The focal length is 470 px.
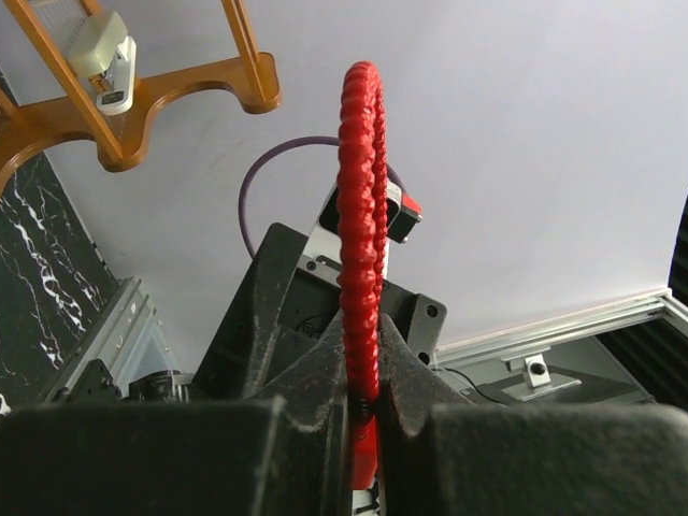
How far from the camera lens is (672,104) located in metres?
0.678

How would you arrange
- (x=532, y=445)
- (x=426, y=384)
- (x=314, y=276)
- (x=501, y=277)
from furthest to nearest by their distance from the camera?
1. (x=501, y=277)
2. (x=314, y=276)
3. (x=426, y=384)
4. (x=532, y=445)

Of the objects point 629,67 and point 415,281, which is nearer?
point 629,67

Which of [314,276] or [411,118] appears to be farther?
[411,118]

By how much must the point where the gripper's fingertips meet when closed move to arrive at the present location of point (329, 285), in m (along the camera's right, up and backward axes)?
(-0.015, 0.003, -0.128)

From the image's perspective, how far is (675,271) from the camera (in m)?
2.748

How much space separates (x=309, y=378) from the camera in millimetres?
88

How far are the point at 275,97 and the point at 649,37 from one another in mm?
541

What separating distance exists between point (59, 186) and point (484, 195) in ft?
1.967

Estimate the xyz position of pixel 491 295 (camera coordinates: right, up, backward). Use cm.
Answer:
(27.4, -6.9, -84.4)

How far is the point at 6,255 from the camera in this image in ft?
1.609

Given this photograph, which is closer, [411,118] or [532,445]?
[532,445]

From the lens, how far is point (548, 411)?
3.3 centimetres

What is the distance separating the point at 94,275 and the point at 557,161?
0.698 meters

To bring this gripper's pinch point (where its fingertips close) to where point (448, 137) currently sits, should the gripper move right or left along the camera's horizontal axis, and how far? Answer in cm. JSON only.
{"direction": "right", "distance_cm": 14.8}

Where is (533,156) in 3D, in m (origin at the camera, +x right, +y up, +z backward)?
(0.295, 0.158, -0.704)

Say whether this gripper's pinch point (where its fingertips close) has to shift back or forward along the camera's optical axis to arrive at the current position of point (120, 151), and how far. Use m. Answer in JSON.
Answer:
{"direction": "forward", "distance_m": 0.286}

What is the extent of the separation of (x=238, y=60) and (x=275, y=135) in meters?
0.158

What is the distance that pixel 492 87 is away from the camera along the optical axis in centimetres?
64.3

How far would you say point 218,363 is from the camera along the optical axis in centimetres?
24.0

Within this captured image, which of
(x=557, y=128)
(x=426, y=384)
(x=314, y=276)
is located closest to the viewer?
(x=426, y=384)

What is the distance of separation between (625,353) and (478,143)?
3349 mm

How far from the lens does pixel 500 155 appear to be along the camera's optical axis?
69.9cm

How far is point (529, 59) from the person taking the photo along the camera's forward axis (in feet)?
2.055

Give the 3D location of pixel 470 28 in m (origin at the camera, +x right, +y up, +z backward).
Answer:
(0.167, 0.301, -0.600)

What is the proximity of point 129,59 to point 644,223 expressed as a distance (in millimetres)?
825

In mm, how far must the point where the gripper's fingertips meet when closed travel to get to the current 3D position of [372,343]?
58
